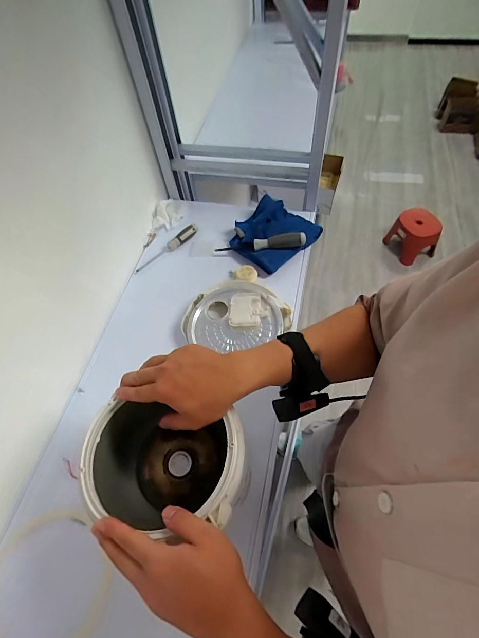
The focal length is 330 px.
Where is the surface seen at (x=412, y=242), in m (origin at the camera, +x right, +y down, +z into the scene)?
(0.972, -0.432, 1.872)

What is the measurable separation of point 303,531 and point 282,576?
0.17 metres

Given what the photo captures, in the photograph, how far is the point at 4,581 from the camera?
51.7 centimetres

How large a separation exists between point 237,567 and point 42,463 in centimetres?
54.6

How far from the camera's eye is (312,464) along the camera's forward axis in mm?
831

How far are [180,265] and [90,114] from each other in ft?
1.23

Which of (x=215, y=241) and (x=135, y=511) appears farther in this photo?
(x=215, y=241)

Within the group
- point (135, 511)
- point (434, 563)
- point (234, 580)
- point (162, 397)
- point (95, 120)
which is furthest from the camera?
point (95, 120)

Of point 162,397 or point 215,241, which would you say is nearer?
point 162,397

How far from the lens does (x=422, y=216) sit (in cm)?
188.7

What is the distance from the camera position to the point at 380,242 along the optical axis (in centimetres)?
209.5

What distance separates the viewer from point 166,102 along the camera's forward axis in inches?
31.14

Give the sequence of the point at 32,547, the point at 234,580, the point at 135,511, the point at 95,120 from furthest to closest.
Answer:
the point at 95,120 → the point at 32,547 → the point at 135,511 → the point at 234,580

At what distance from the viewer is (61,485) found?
67.8 cm

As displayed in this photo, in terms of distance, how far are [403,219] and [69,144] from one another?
5.593ft

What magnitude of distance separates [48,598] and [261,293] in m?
0.64

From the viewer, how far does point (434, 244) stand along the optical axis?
193.5 cm

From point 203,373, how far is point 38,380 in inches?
21.55

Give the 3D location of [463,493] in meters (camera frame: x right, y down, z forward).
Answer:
(0.140, 0.109, 0.208)

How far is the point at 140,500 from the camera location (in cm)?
48.0

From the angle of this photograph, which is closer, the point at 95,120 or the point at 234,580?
the point at 234,580

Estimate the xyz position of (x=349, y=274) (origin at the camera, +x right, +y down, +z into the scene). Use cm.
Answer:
(68.9, -27.9, 209.1)

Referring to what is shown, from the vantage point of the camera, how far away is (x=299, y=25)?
61.8 centimetres
